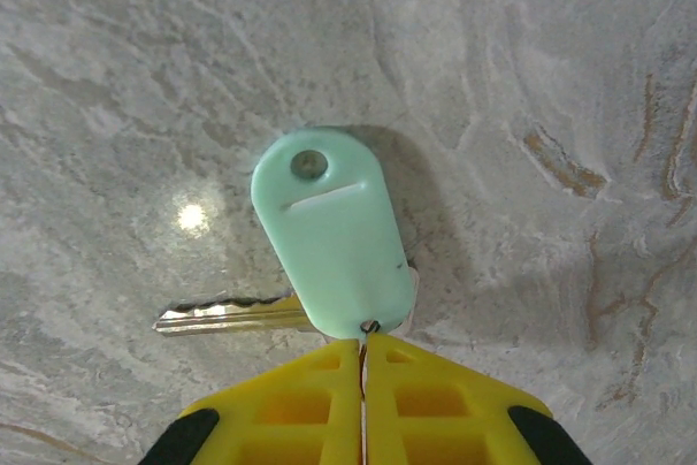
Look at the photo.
> Euclidean distance, fingertips → the smooth oblong mint-green tag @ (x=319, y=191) (centimeters)?
My estimate: 4.0 centimeters.
